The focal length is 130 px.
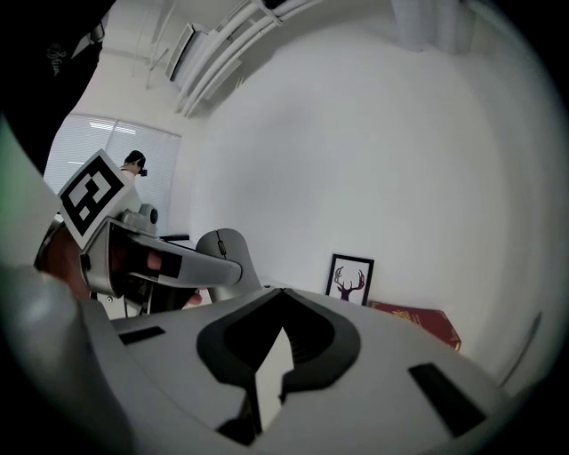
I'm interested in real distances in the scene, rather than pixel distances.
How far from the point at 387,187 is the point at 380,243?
0.630 ft

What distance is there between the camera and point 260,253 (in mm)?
738

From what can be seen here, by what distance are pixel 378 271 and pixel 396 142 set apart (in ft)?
1.518

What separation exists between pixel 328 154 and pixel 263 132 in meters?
0.516

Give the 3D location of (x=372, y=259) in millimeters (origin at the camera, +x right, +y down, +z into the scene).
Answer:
(291, 122, 405)

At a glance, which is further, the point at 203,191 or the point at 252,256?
the point at 203,191

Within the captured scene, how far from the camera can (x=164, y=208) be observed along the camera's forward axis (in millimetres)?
1524

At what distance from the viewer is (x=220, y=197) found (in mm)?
1060

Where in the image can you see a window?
[99, 143]

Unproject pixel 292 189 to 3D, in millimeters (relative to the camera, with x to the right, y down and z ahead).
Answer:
(27, -163, 622)

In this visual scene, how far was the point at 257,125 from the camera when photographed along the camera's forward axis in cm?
82.6

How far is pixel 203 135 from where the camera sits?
167.4 cm

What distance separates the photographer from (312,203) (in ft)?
1.840

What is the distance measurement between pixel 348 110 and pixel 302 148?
10.78 inches

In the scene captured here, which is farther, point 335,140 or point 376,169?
point 335,140

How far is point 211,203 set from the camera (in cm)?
117.9

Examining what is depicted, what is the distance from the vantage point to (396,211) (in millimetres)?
372

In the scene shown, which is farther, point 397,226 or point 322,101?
point 322,101
